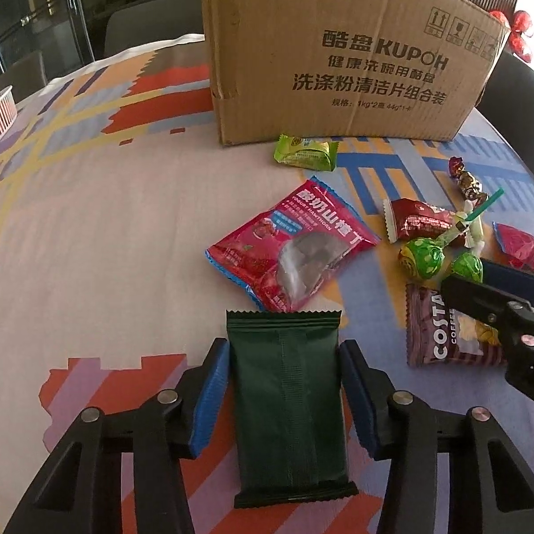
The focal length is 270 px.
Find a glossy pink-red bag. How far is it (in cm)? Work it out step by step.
Location: (292, 250)
Edge pixels: (263, 212), (323, 283)
Size in pixels = √((323 - 263)² + (283 - 212)²) = 93 px
Actual size ≈ 4.8 cm
Depth = focal length · actual size / size in pixels = 270 · 4.8 / 93 = 13.9 cm
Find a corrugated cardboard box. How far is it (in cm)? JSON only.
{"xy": [345, 59], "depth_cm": 13.2}
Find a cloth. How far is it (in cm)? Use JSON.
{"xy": [87, 224], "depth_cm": 15.3}
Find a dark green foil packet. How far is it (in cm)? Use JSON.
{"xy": [288, 402], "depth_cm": 10.6}
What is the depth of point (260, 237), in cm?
13.4
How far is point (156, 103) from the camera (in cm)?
22.4
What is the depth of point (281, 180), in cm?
17.5
